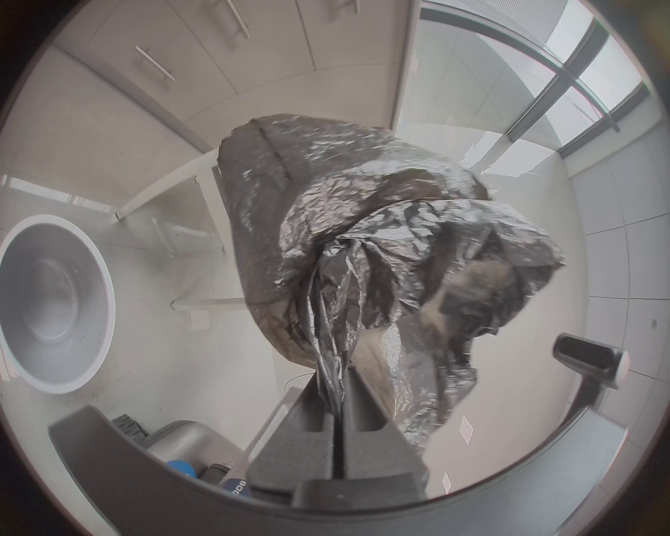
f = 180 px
Can you measure the point at <183, 381> to the point at <252, 424>?
Options: 0.362 metres | 0.561 metres
0.561 metres
Depth-wise, the point at <252, 424> or the point at <197, 296>: which comes first?
Options: the point at <197, 296> | the point at <252, 424>
the point at <197, 296>
Tell me if the point at <206, 142> is nearer to the camera than 1 metre.
Options: No | Yes
Yes
Kindly provide the distance between the point at <196, 334> and the point at <206, 142>.
Options: 0.343 metres | 0.727 metres | 0.162 metres
0.727 metres
How much further from the camera does the point at <292, 368> appear to be than the point at <196, 334>?
Options: 1.294 metres | 0.347 metres | 0.834 metres | 0.538 metres
0.538 metres
does the camera sit more than 0.4 metres from the point at <192, 200>
Options: No | Yes
Yes
